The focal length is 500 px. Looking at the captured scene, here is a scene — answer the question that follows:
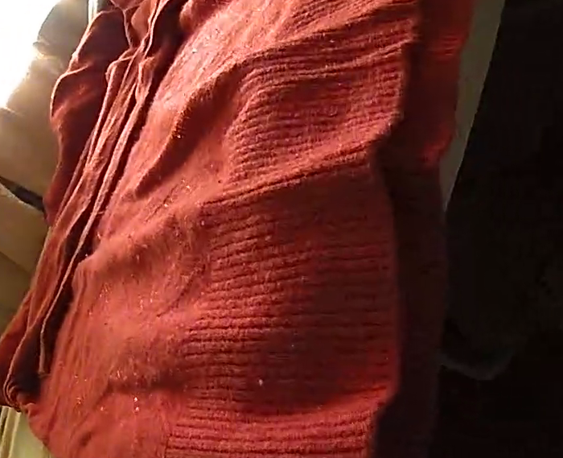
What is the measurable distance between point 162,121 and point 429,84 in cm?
21.2

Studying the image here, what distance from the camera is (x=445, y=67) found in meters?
0.127

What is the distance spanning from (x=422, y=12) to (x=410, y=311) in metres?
0.092

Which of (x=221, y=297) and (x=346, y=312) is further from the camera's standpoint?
(x=221, y=297)

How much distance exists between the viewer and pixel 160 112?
1.056 feet

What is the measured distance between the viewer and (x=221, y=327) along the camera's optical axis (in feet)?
0.455

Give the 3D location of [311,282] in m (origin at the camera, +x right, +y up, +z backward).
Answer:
(0.008, -0.013, -0.123)

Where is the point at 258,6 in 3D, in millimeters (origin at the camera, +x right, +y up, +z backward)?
(-11, 128, -260)

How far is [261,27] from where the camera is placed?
231 millimetres

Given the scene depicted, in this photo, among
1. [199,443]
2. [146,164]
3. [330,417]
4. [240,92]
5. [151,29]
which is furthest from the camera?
[151,29]

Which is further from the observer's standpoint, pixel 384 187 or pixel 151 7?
pixel 151 7

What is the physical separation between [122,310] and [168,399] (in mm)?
88

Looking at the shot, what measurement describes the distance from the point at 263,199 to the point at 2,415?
57.9 cm

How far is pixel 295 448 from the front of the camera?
0.105m

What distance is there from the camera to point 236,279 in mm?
143

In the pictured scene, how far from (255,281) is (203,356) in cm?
2.7

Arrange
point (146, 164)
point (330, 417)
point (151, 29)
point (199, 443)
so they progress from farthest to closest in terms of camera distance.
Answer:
point (151, 29) → point (146, 164) → point (199, 443) → point (330, 417)

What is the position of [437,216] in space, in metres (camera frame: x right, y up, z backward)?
(0.038, 0.004, -0.117)

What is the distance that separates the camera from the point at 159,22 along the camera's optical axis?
0.401 m

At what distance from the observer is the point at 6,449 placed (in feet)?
1.495

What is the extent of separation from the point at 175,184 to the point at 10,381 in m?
0.258

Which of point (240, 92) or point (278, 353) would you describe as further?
point (240, 92)

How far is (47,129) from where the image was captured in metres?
0.703
